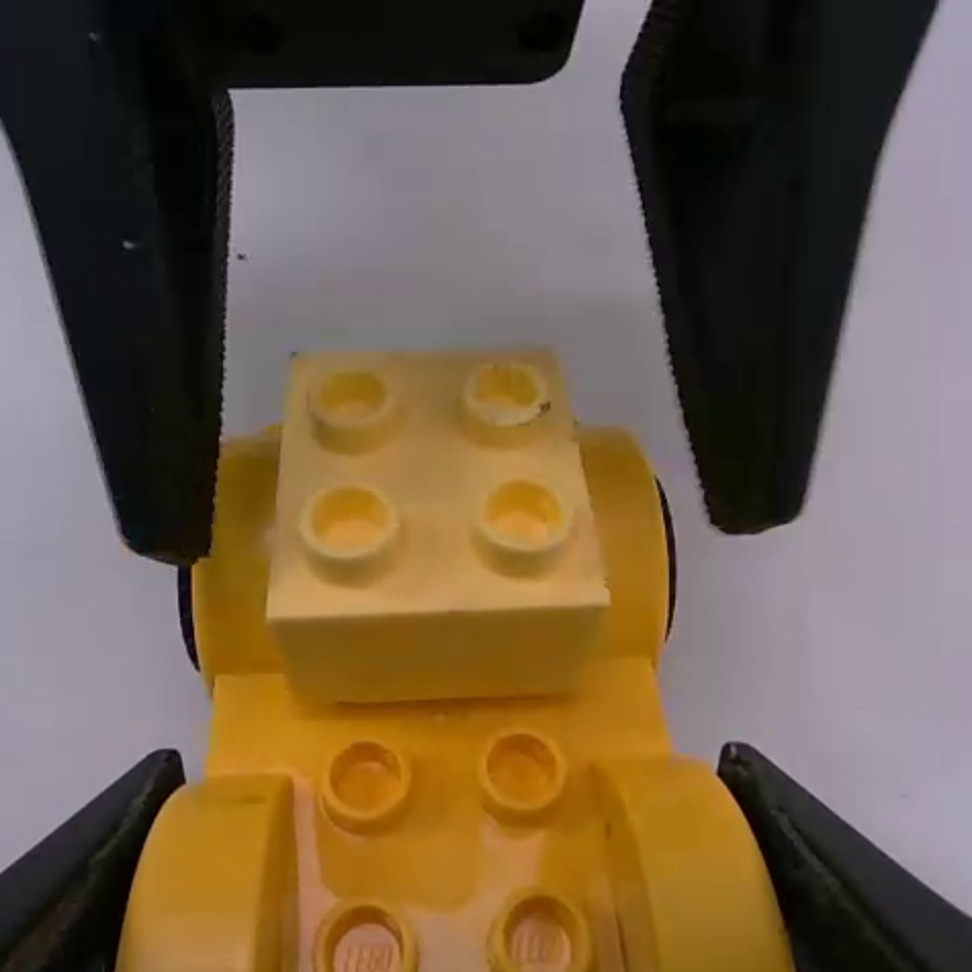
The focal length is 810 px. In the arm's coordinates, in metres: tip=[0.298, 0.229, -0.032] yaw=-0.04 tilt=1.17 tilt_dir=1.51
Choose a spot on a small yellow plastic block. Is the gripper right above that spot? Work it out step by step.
Small yellow plastic block: pixel (436, 561)
Going straight down, the gripper lands at: (456, 794)
Gap right in the picture ~ -0.003 m
Gap up in the picture ~ 0.011 m
Picture right, in the arm's axes = (cos(yaw), sin(yaw)) = (cos(-0.04), sin(-0.04)) = (0.999, -0.040)
Picture up, in the arm's axes = (-sin(yaw), cos(yaw)) = (0.040, 0.999)
Move = gap right * picture right + gap up * picture up = -0.003 * (0.999, -0.040) + 0.011 * (0.040, 0.999) = (-0.003, 0.011) m
Goal = tip + move = (0.298, 0.229) + (-0.003, 0.011) = (0.295, 0.240) m
Length of the move = sqrt((-0.003)**2 + 0.011**2) = 0.011 m
Lined up (within 0.02 m)? 0.011 < 0.02, so yes
